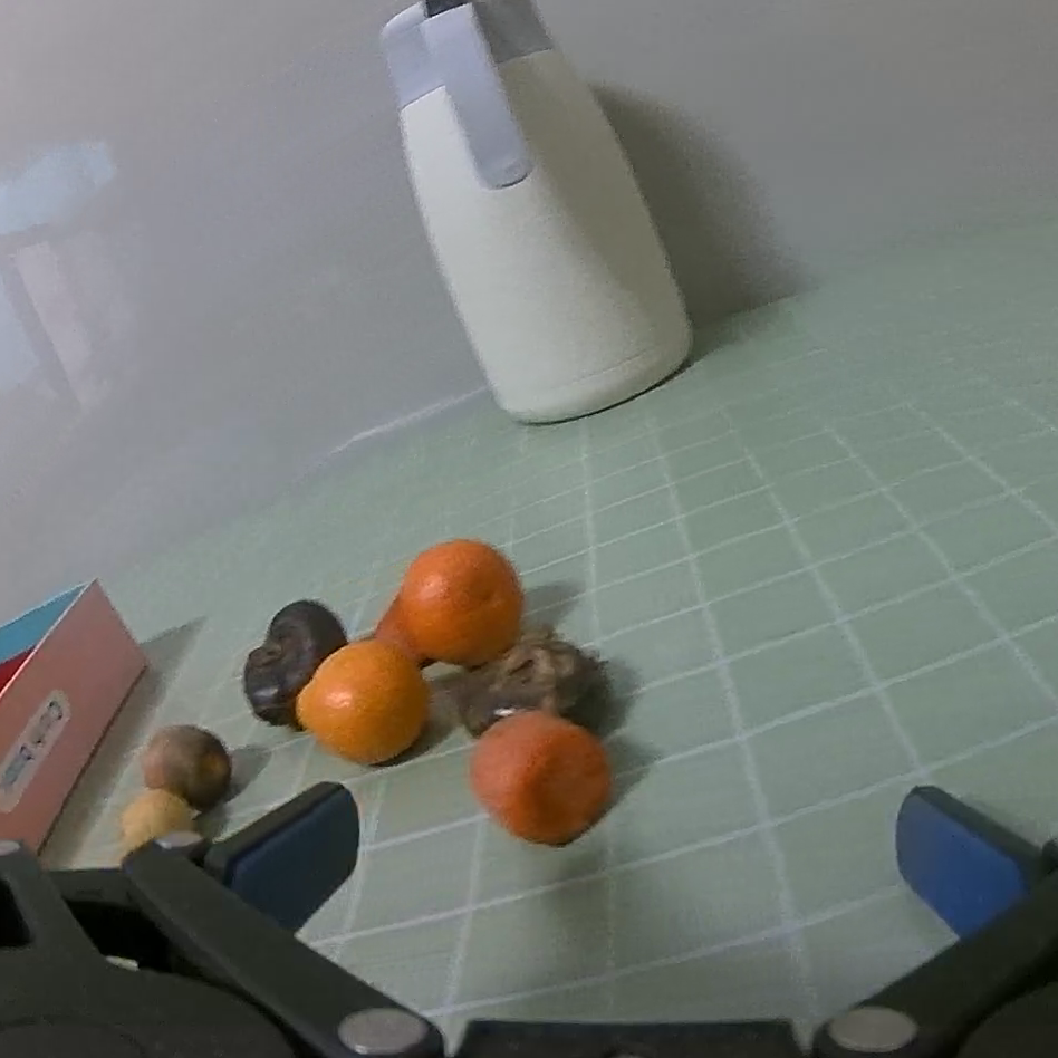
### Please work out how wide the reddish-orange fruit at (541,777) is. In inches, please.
I'd put it at 1.4 inches.

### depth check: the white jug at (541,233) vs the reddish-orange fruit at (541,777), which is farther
I'd go with the white jug.

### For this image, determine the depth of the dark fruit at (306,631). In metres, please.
The depth is 0.297 metres.

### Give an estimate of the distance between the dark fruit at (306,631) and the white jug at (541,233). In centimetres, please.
Somewhere around 25.5 centimetres.

